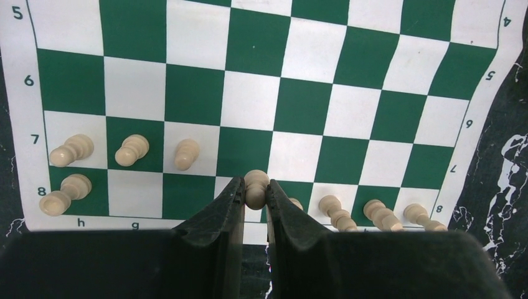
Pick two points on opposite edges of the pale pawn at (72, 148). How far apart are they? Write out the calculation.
Real span ~ 2.8 cm
Edge pixels: (49, 158), (92, 141)
Apparent span = sqrt((92 - 49)**2 + (158 - 141)**2) = 46 px
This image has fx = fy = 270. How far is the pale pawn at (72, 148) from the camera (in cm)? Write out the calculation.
Depth = focal length * real span / apparent span = 270 * 2.8 / 46 = 16.4 cm
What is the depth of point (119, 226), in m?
0.198
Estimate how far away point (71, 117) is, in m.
0.171
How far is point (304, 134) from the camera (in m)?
0.193
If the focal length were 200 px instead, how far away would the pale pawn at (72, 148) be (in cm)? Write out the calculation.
Depth = focal length * real span / apparent span = 200 * 2.8 / 46 = 12.2 cm
